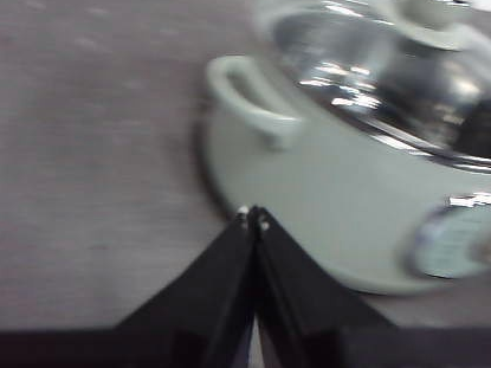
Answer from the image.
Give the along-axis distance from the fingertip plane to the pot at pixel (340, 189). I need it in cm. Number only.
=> 17.2
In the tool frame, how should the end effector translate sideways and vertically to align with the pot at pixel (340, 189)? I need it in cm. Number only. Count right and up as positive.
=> 5.2, -8.2
